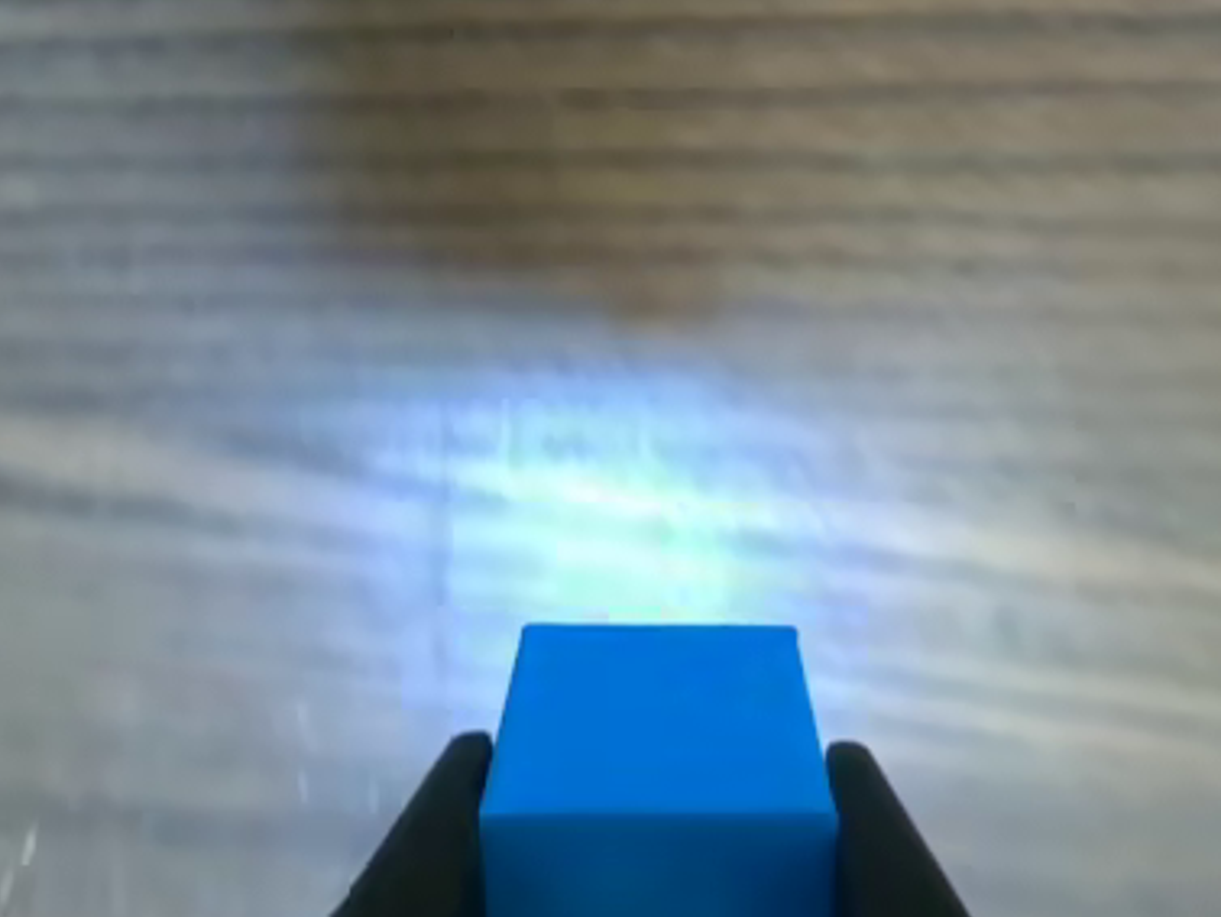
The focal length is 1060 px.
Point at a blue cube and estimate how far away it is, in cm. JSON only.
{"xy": [655, 805], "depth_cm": 7.4}
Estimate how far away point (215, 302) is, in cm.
16.3
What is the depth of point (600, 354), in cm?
17.0
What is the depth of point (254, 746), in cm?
19.3
